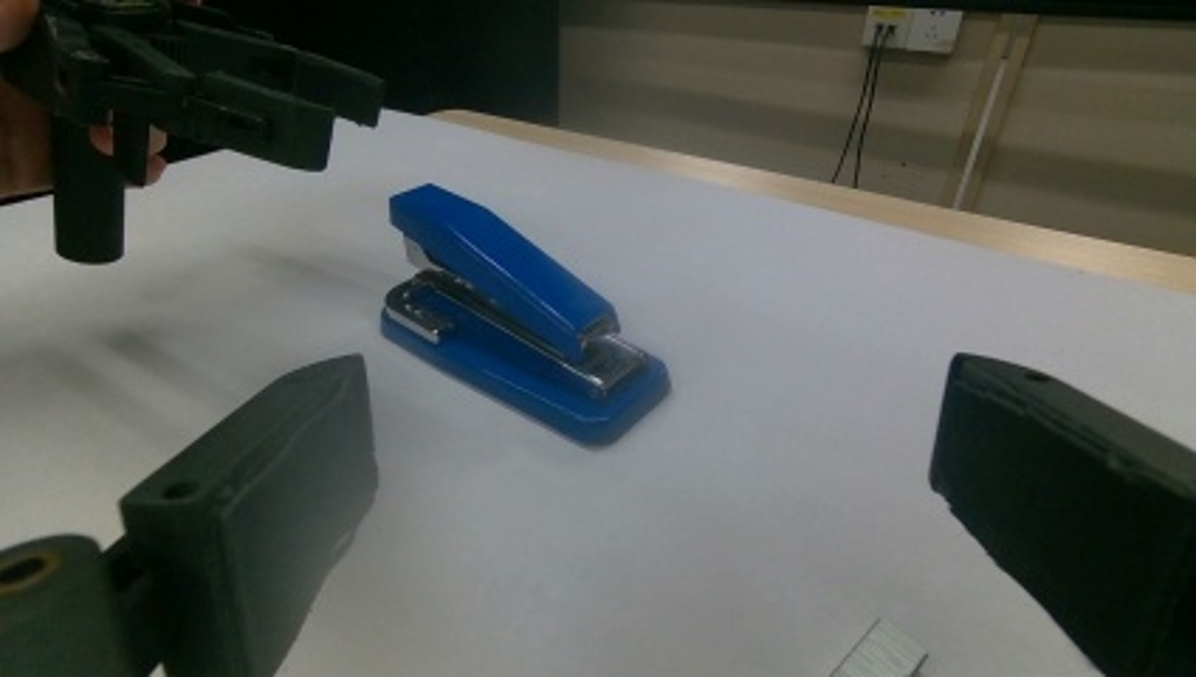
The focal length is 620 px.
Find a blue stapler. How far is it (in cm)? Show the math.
Pixel: (492, 314)
Edge pixels: (476, 386), (552, 257)
Size in the image = √((552 - 476)² + (386 - 257)²) = 150 px
True size ≈ 5.9 cm
Distance = focal length · true size / size in the image = 620 · 5.9 / 150 = 24.4 cm
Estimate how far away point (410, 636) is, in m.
0.161
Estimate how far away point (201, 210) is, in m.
0.405
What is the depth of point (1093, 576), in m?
0.064
